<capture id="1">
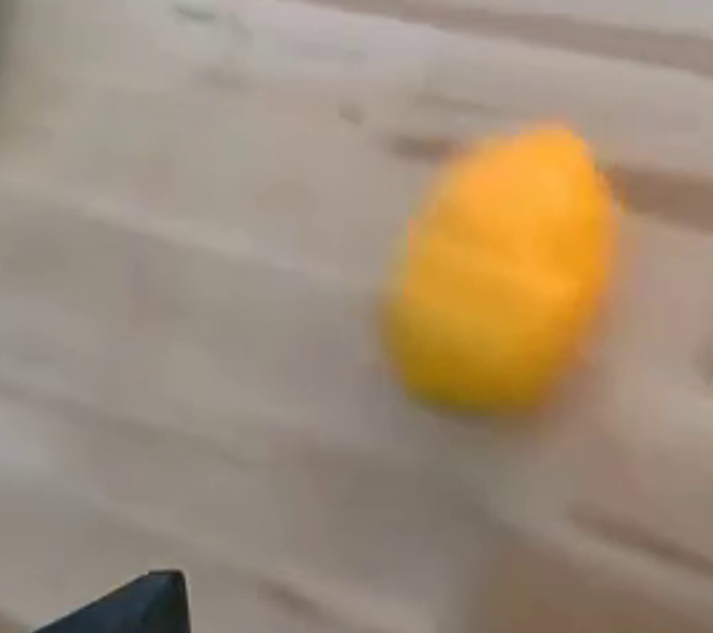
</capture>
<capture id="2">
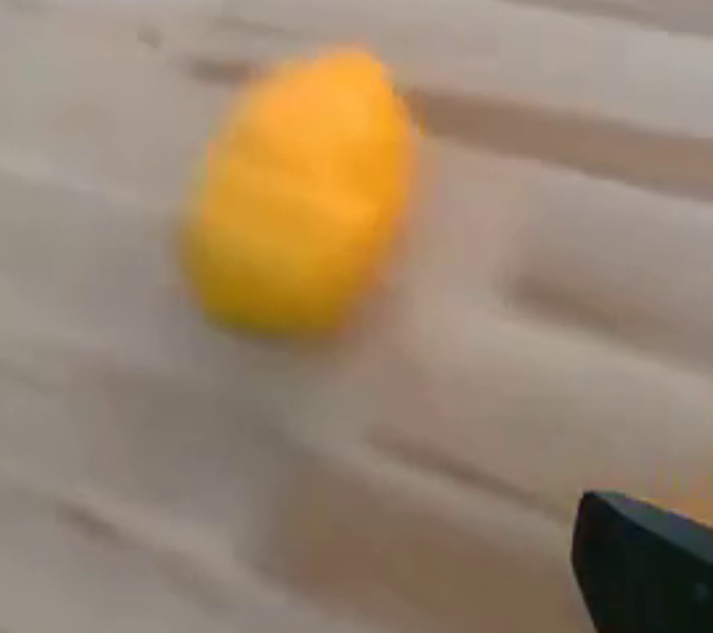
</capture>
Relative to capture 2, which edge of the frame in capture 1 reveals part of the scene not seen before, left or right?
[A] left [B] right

A

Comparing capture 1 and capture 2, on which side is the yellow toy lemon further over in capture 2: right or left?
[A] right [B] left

B

